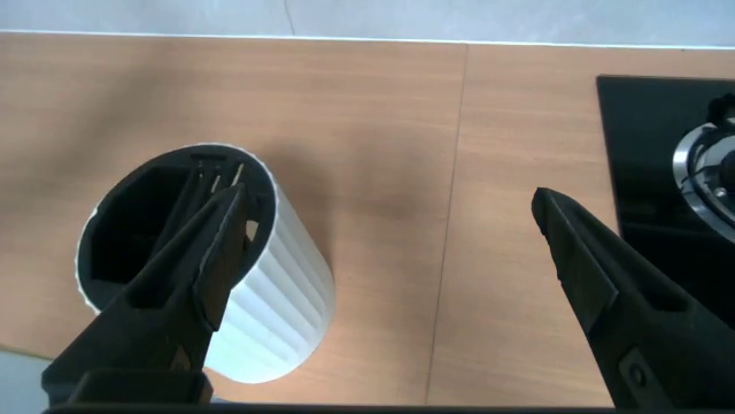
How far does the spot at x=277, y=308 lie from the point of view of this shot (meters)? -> I'd say 0.315 m.
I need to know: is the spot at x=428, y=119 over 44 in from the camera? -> Nope
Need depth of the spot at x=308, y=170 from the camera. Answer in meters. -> Estimated at 0.565 m.
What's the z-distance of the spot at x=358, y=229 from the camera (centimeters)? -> 50.2 cm, roughly.
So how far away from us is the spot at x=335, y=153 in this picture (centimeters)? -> Somewhere near 57.8 cm.
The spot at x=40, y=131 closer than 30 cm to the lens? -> Nope
